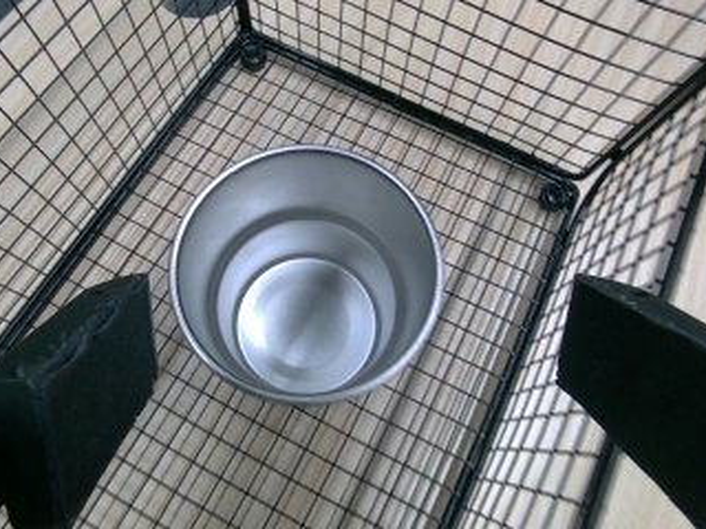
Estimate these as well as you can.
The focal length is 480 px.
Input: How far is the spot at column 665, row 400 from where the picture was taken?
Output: 6.9 centimeters.
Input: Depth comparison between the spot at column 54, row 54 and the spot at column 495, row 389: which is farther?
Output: The spot at column 54, row 54.
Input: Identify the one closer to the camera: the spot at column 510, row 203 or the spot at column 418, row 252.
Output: The spot at column 418, row 252.
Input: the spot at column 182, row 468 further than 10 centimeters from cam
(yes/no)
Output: Yes.
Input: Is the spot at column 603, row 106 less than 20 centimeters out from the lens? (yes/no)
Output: No.
